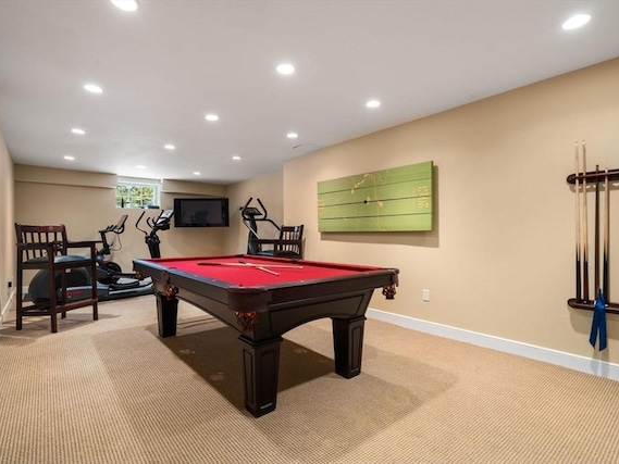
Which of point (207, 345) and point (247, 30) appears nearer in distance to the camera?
point (247, 30)

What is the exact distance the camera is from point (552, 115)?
2.76 meters

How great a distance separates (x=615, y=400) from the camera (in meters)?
2.15

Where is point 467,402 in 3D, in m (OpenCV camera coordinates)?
(1.00, 1.09, 2.10)

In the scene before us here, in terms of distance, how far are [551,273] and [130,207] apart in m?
7.84

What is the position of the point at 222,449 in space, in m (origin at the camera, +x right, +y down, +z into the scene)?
(-0.43, 1.08, 1.64)

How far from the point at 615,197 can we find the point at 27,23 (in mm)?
4134

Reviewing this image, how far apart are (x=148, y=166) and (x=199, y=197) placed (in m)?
2.05

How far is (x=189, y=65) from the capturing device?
255 centimetres

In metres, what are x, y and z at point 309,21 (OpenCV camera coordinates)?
(0.00, -1.29, 2.02)

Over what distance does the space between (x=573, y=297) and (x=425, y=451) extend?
75.7 inches

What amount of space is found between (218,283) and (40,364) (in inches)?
78.8

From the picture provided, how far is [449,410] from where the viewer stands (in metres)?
2.01

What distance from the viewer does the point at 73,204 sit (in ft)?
22.0

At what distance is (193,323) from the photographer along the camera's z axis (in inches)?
154

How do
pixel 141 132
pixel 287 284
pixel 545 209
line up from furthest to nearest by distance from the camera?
1. pixel 141 132
2. pixel 545 209
3. pixel 287 284

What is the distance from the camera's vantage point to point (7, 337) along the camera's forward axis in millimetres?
3340

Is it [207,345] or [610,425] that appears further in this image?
[207,345]

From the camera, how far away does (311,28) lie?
2094 mm

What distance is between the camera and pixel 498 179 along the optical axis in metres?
3.07

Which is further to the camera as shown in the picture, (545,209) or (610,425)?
(545,209)

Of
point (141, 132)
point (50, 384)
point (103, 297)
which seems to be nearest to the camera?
point (50, 384)

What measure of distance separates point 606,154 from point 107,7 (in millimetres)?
3511
